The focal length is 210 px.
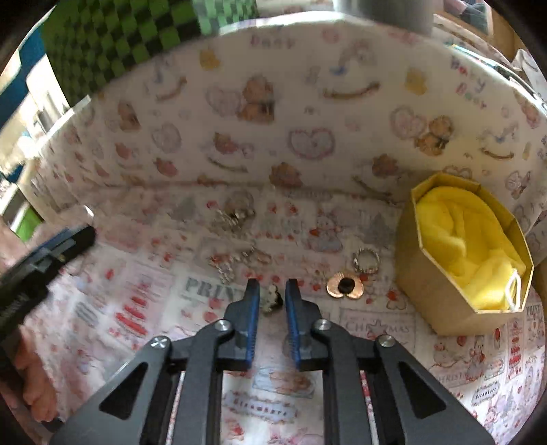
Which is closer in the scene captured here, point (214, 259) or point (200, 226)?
point (214, 259)

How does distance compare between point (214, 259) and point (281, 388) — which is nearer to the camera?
point (281, 388)

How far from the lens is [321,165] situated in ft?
0.514

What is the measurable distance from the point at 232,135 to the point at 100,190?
0.863 feet

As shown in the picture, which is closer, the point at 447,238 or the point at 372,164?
the point at 447,238

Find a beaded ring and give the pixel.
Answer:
(367, 259)

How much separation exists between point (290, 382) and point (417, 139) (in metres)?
0.177

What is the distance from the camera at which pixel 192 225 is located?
0.174 metres

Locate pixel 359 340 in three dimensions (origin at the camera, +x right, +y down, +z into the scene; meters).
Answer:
(0.035, 0.044, 0.071)

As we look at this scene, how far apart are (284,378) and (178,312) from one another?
8.3cm

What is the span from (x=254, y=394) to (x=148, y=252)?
0.465 feet

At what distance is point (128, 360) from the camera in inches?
4.18

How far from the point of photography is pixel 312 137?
0.451ft

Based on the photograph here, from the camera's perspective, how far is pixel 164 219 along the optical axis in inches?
7.21

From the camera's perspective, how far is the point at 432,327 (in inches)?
3.68

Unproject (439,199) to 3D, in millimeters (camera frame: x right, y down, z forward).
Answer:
(132, -25, 125)

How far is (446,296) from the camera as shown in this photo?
77 millimetres

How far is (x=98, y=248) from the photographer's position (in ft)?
0.559
